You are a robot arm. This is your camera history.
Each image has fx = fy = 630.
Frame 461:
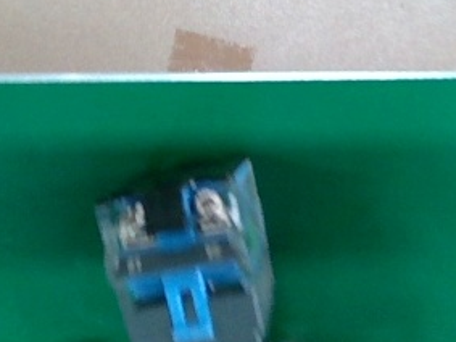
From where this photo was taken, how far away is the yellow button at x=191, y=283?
The depth is 0.136 m.
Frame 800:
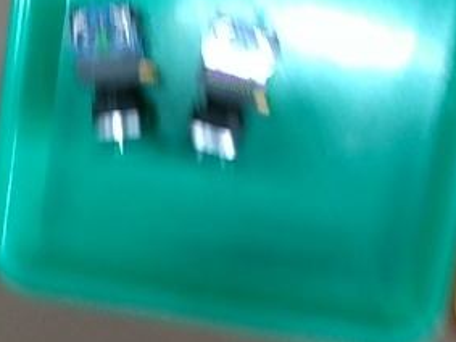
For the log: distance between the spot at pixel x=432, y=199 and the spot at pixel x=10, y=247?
About 0.234 m apart.
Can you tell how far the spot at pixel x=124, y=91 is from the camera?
Around 0.329 m.
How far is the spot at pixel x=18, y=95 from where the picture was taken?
The spot at pixel x=18, y=95 sits about 0.344 m away.
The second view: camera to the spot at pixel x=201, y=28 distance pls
About 0.346 m.
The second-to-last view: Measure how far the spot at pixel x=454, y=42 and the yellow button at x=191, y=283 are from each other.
The distance is about 0.134 m.
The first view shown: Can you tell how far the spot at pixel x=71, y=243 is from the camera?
I'd say 0.165 m.
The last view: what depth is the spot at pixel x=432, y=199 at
Around 0.338 m.
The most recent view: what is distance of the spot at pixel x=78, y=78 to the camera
0.358 m or so.
